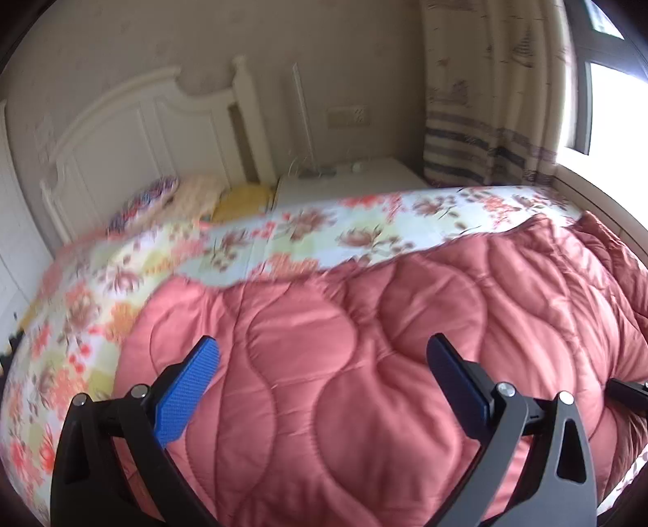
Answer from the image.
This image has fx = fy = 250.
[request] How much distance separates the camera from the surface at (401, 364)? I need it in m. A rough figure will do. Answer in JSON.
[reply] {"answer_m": 0.13}
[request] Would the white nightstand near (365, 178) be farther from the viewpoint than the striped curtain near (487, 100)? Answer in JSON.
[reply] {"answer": true}
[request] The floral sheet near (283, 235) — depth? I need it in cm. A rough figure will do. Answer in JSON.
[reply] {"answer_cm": 37}
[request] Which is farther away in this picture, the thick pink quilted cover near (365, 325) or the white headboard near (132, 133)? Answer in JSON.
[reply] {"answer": "white headboard"}
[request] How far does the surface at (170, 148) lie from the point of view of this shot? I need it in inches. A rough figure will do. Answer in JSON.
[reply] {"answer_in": 35}
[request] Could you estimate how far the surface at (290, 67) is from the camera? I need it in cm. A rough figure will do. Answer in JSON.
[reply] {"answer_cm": 81}
